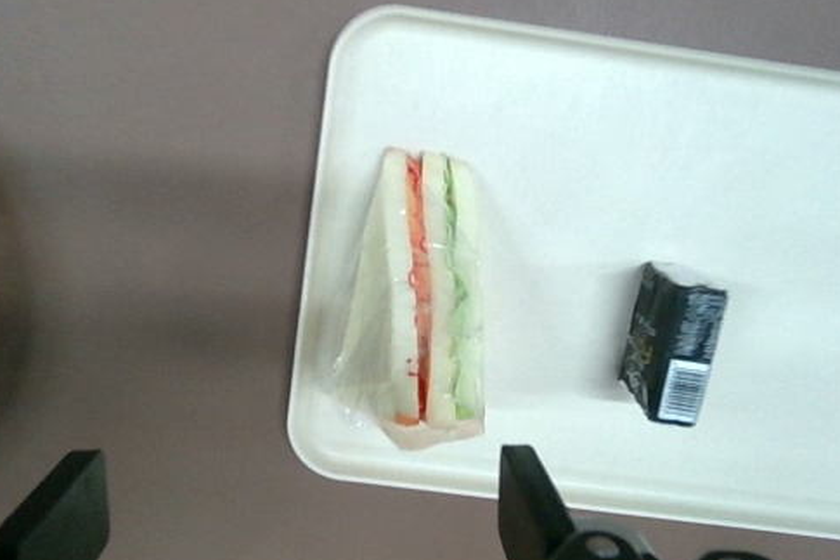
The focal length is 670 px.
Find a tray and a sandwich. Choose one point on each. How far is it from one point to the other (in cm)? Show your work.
Tray: at (563, 139), depth ≈ 36.2 cm
Sandwich: at (435, 295), depth ≈ 31.0 cm
Offset in the image plane ≈ 10.7 cm
Depth offset = 36.2 - 31.0 = 5.2 cm
Distance = √(offset in the image plane² + depth offset²) = √(10.7² + 5.2²) = 11.9 cm
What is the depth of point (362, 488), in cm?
40.0
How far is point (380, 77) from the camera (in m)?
0.356
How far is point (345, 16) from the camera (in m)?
0.353
